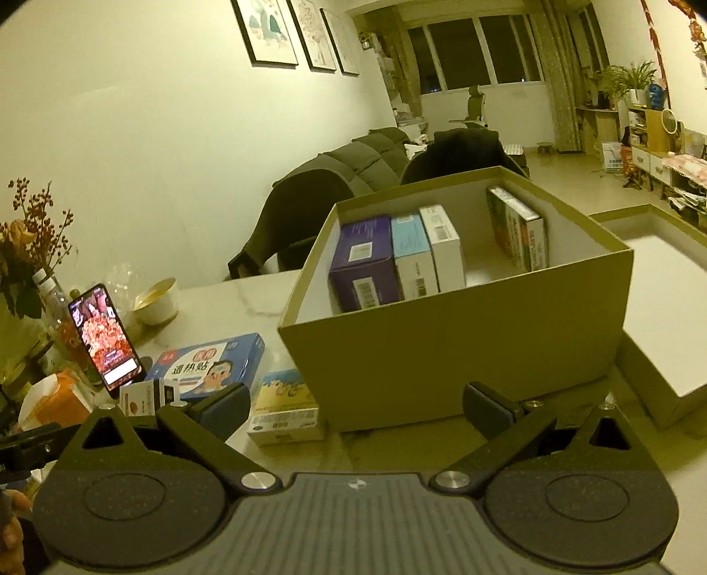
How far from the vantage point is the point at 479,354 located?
207 mm

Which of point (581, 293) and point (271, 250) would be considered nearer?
point (581, 293)

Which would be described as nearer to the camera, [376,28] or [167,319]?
[167,319]

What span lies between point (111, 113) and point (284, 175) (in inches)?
36.56

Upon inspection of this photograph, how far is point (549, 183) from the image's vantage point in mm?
2707

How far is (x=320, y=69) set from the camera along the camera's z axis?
1.89m

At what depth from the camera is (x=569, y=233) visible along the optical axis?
251mm

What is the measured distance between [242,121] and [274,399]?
1313 mm

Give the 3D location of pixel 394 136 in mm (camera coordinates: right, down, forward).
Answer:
(343, -1553, 2747)

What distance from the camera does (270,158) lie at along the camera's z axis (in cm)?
137.4

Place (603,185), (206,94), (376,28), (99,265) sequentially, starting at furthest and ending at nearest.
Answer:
(376,28) → (603,185) → (206,94) → (99,265)

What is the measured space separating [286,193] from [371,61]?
298.9cm

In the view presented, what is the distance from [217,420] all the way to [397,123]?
4063mm

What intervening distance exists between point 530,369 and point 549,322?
0.04 meters

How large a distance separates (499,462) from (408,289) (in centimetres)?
29.7

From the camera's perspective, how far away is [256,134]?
50.29 inches

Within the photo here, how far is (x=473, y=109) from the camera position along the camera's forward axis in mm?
3406

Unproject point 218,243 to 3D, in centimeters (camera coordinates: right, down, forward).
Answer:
(-48.8, -21.9, 107.6)

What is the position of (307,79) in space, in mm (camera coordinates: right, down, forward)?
(-317, -1433, 1720)

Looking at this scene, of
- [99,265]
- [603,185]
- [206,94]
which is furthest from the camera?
[603,185]

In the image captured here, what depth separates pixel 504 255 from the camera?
42.1 cm

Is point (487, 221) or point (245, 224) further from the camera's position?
point (245, 224)

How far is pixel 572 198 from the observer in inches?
91.09
